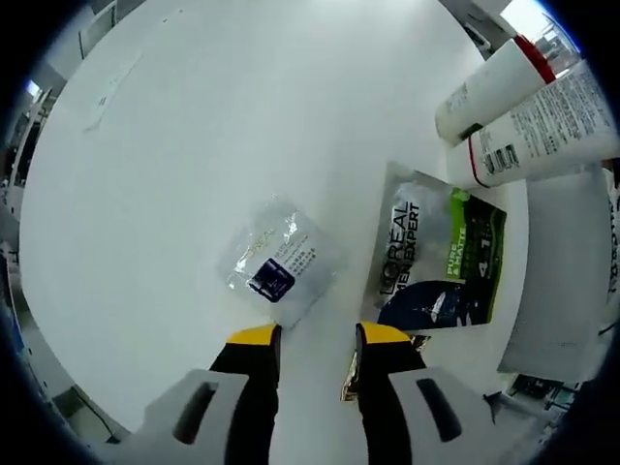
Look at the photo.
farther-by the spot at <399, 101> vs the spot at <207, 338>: 2.7 cm
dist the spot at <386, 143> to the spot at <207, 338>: 19.1 cm
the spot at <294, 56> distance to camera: 13.5 cm
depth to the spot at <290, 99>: 13.1 cm
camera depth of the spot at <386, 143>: 13.6 cm
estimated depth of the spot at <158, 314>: 11.1 cm
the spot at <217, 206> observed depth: 12.1 cm
